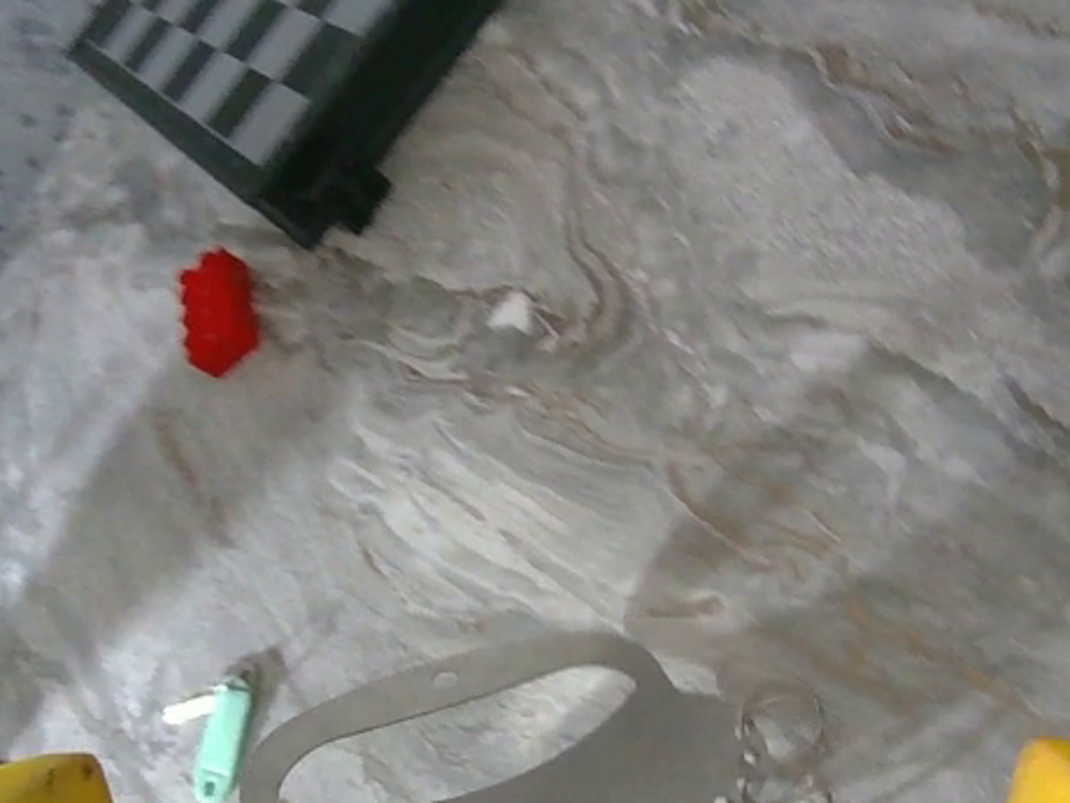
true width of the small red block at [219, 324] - 35 mm
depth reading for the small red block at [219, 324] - 446 mm
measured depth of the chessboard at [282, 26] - 488 mm
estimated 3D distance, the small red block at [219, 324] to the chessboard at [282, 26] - 173 mm
